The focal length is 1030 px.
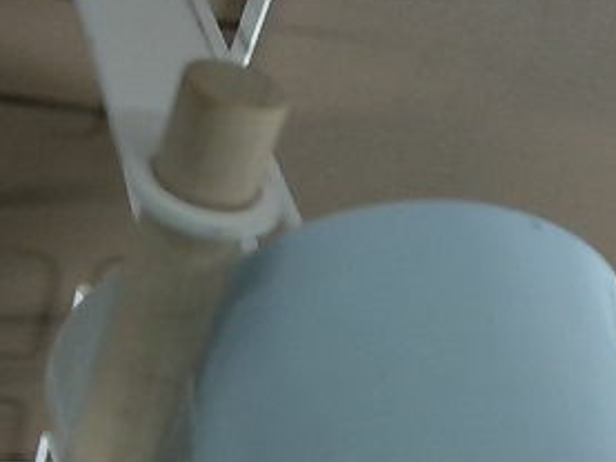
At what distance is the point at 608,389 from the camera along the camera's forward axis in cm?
11.9

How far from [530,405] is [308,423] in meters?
0.02

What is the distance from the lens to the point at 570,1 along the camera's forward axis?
33.6 cm

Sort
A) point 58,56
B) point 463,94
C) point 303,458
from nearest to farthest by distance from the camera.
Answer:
point 303,458 < point 58,56 < point 463,94

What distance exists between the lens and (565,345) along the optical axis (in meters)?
0.12

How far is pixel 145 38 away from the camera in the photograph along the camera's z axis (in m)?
0.17

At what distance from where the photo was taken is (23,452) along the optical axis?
377 mm

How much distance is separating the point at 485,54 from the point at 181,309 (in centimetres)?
22.9

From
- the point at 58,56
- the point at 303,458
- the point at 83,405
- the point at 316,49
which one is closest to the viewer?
the point at 303,458

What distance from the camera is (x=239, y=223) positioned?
5.01 inches

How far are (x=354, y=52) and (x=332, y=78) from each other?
1.1 centimetres

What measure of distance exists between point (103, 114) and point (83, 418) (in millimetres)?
173

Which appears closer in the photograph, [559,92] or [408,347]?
[408,347]

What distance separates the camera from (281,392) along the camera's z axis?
0.386 ft

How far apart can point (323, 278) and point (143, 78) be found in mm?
51

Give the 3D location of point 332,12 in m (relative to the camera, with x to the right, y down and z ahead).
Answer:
(0.008, -0.067, 0.313)

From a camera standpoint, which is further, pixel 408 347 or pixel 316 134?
pixel 316 134

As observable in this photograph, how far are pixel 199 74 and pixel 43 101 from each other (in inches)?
7.49

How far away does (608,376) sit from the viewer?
0.12 m

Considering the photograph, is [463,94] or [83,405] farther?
[463,94]

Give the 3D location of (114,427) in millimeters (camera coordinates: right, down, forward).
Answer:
(-27, 27, 145)

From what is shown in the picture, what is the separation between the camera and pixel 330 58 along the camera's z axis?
1.057 ft

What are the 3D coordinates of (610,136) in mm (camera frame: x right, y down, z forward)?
(112, -35, 376)
